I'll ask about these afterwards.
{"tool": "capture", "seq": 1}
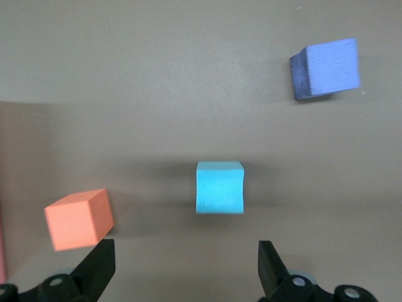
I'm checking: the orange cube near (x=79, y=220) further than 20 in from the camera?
no

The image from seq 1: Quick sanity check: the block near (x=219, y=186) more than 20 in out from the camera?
no

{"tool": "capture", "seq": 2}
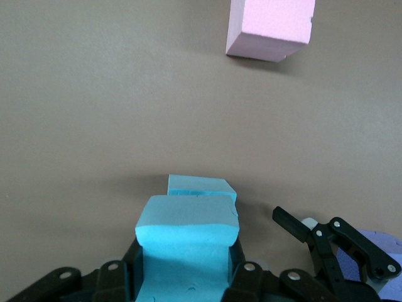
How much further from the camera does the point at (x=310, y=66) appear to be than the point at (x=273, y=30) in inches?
2.9 in

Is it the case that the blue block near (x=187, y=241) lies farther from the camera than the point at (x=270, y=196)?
no

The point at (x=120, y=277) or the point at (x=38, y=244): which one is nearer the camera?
the point at (x=120, y=277)

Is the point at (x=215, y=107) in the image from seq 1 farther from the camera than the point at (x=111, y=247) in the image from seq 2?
yes

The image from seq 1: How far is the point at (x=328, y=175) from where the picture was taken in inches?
14.4 in

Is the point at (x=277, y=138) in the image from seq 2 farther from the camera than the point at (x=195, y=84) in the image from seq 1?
no

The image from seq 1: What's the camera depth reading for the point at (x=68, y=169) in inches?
14.7 in

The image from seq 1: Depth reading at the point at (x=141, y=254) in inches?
15.3 in

